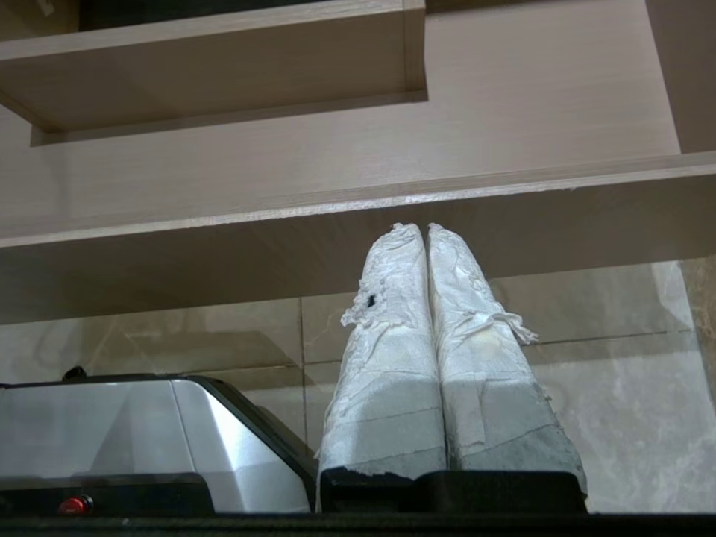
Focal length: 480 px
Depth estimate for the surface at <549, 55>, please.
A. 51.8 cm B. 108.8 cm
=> A.
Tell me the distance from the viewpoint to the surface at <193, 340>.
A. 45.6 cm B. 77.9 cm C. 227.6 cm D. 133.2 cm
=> B.
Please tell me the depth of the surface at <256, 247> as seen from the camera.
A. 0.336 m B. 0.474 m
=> A.
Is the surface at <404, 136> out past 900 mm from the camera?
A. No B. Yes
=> A.
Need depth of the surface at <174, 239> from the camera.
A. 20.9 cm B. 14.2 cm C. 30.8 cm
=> C.
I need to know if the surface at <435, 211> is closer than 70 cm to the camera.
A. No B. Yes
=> B.
